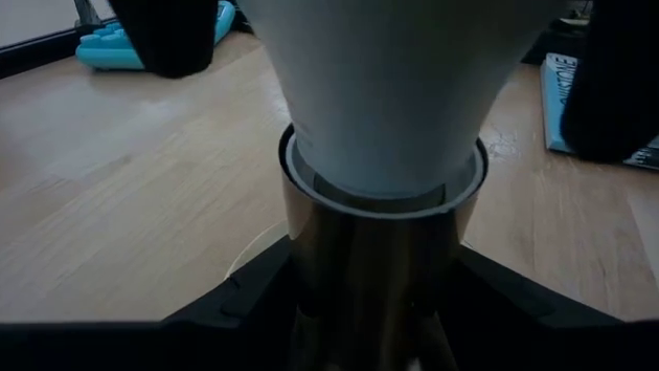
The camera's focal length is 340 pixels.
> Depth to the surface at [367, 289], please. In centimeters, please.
Approx. 7.2 centimeters
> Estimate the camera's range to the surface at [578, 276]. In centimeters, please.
Approx. 12.4 centimeters
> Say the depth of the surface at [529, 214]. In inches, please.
Approx. 5.9 inches
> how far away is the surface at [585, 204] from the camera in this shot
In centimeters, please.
Approx. 15.3 centimeters
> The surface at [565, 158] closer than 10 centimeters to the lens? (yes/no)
No
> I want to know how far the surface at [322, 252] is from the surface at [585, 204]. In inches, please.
Approx. 5.7 inches
